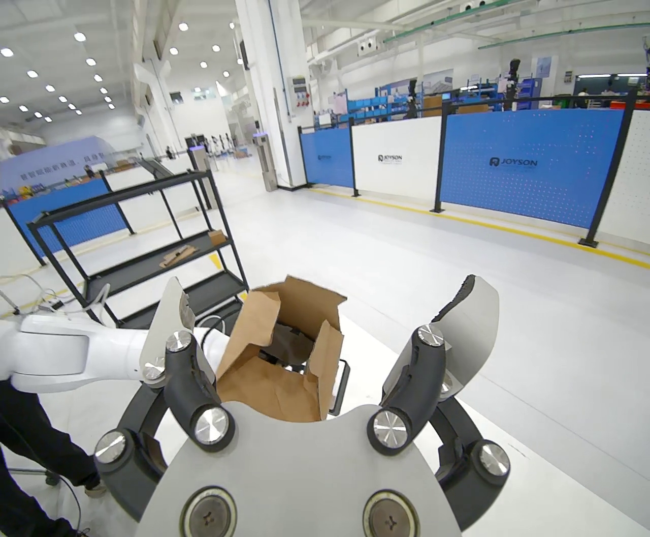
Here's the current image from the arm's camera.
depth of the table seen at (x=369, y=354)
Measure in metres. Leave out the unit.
0.61
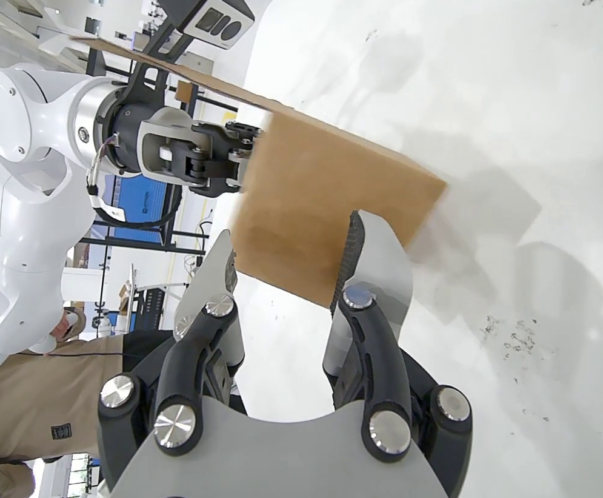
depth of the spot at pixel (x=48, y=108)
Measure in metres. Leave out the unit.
0.20
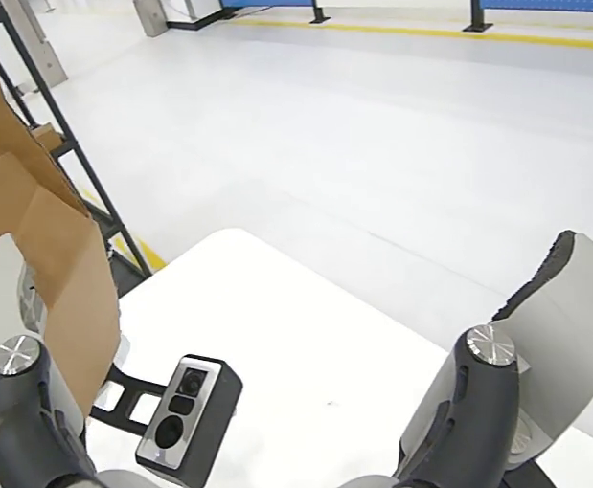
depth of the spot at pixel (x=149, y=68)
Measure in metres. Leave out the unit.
3.67
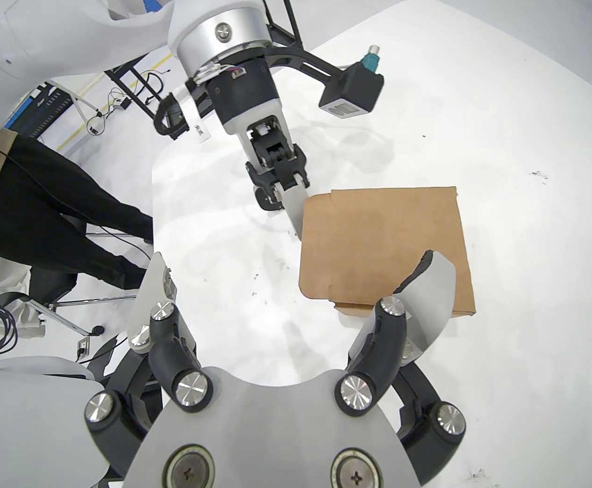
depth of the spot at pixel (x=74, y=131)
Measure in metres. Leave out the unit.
2.21
